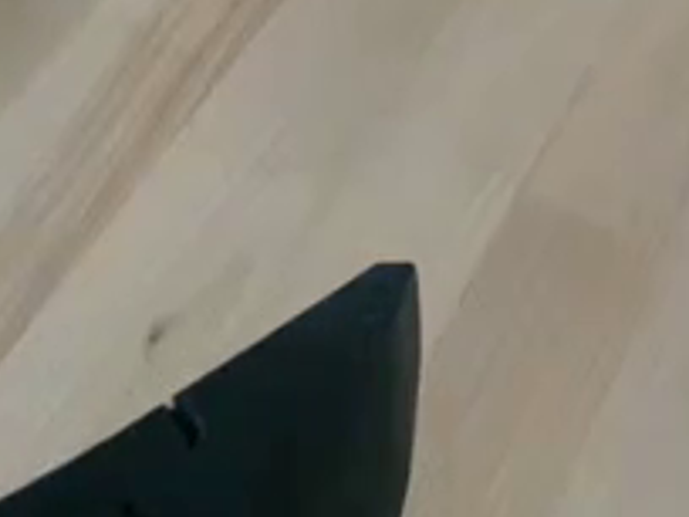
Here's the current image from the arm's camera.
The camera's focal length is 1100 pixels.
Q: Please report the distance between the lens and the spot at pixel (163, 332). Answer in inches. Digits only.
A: 11.9
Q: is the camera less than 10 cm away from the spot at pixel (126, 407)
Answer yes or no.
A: No.
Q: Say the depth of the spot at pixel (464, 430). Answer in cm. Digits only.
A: 28.7
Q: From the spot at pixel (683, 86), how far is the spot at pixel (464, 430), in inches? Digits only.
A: 5.0
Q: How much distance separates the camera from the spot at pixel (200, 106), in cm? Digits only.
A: 32.9
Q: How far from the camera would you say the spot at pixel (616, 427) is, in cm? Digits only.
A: 28.5
